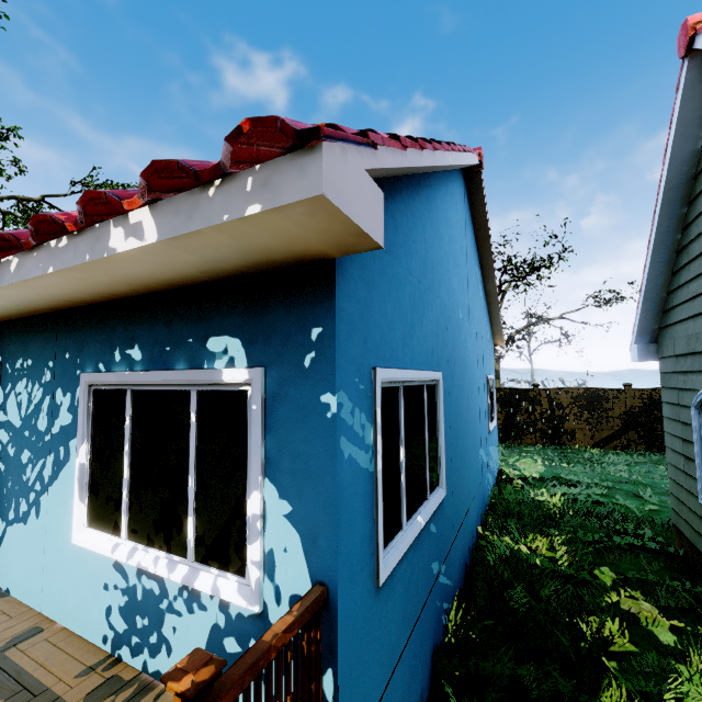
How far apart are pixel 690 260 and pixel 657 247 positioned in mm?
544

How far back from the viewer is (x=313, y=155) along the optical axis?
1.31 m

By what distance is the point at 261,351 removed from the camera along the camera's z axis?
2.17 meters

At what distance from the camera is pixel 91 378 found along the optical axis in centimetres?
294

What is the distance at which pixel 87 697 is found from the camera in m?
2.27

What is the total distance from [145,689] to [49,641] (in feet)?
3.63

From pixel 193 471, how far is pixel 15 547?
103 inches

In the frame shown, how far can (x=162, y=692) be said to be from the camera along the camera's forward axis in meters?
2.29

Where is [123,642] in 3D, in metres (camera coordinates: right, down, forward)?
(-1.67, 2.13, 2.57)

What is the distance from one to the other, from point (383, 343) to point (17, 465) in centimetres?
385

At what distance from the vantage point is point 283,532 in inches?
78.9

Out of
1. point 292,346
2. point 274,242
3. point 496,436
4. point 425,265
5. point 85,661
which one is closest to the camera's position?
point 274,242

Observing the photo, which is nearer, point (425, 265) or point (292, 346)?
point (292, 346)

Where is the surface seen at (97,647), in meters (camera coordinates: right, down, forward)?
(-1.95, 2.27, 2.69)

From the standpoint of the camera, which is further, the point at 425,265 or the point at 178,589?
the point at 425,265

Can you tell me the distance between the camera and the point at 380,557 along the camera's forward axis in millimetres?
2266

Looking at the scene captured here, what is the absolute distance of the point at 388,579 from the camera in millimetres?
2453

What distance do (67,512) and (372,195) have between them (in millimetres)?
3575

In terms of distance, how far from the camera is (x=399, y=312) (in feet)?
9.62

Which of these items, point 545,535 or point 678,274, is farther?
point 545,535

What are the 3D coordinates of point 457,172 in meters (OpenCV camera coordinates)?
(1.85, -3.08, 6.06)

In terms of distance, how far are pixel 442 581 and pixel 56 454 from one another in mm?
4020

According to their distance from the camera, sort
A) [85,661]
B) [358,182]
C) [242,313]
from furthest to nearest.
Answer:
[85,661] → [242,313] → [358,182]
